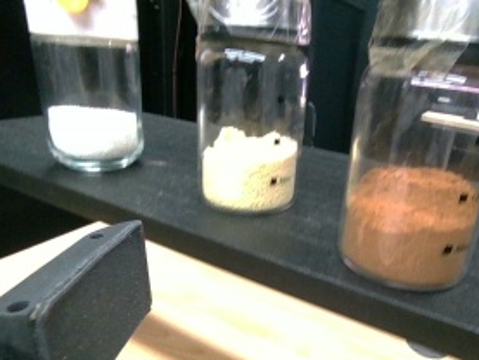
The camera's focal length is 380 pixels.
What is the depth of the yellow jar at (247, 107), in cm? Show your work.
Actual size: about 5.6 cm
Opposite edges: (197, 107), (305, 107)
Apparent size = 305 - 197 = 108 px
Distance = focal length * actual size / apparent size = 380 * 5.6 / 108 = 19.7 cm
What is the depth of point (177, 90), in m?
1.469
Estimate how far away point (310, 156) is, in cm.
33.0
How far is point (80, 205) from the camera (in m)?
0.221
